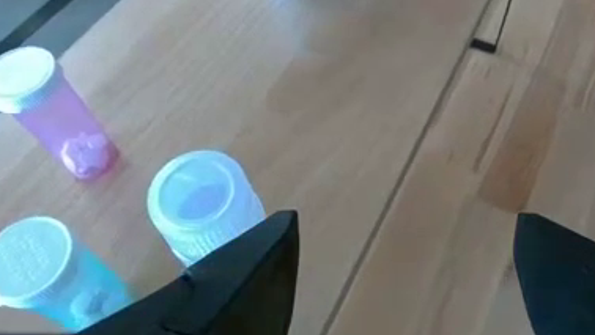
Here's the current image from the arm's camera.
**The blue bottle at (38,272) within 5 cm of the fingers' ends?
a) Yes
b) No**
b)

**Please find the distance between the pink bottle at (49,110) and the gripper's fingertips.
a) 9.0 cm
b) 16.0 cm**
b)

